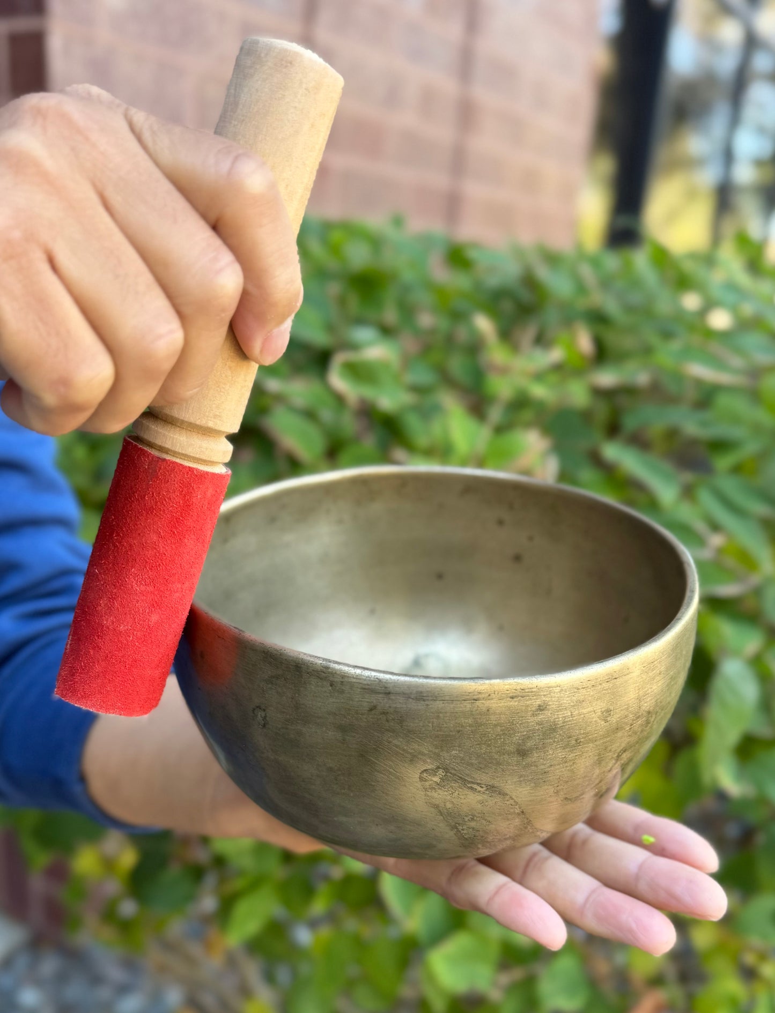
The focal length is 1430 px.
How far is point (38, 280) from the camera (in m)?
0.340
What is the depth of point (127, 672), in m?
0.390
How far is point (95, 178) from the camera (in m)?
0.345
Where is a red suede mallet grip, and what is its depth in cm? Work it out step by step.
Pixel: (193, 429)
Endpoints: (102, 712), (300, 49)
Size in the image = √((300 - 102)² + (712 - 49)²) = 692 px
Real size ≈ 18.6 cm
Distance from the camera = focal length · real size / size in the image = 1430 · 18.6 / 692 = 38.4 cm
